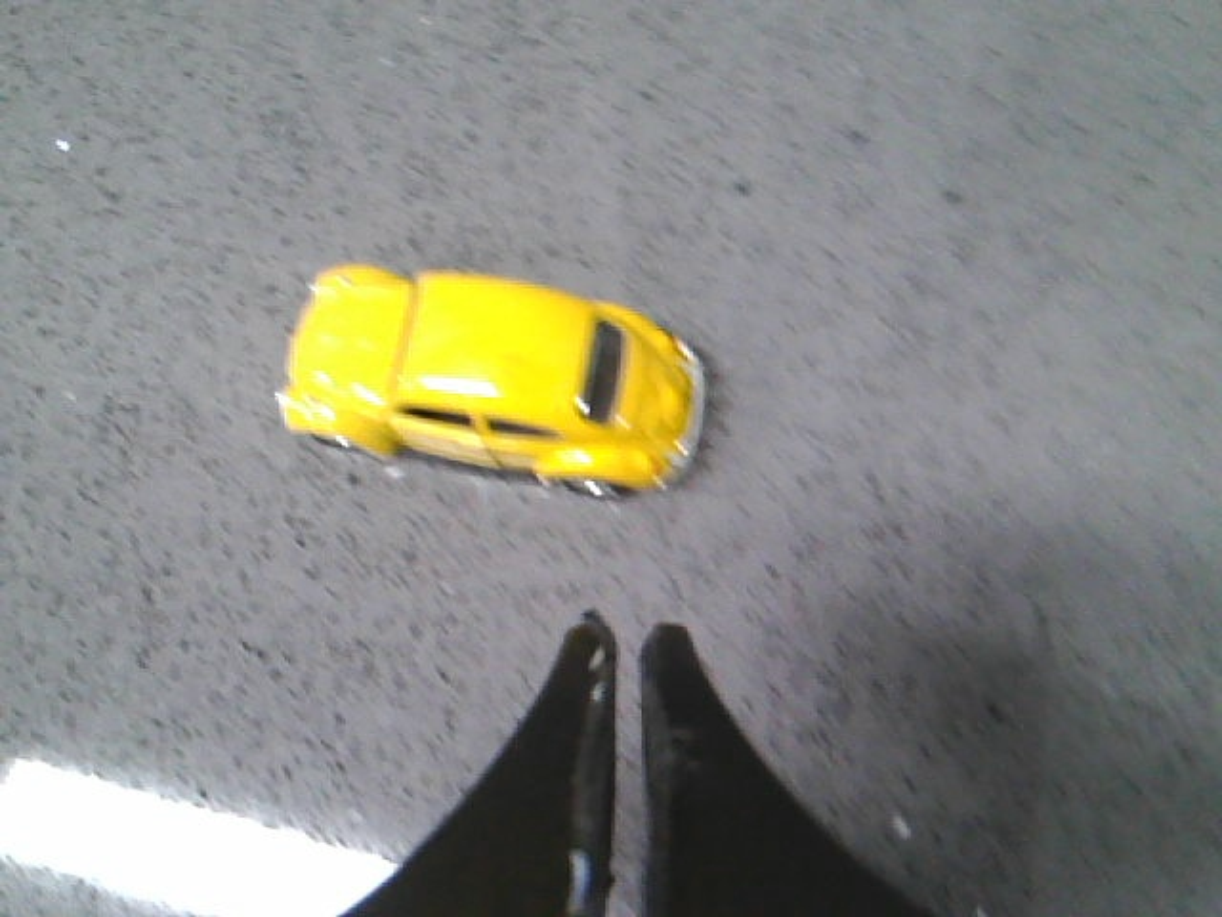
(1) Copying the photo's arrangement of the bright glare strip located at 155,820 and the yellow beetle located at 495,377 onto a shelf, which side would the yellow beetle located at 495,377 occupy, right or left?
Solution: Right.
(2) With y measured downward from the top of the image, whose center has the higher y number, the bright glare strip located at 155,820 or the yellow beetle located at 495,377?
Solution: The bright glare strip.
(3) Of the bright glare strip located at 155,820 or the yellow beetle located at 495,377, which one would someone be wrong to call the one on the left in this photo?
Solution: The yellow beetle.
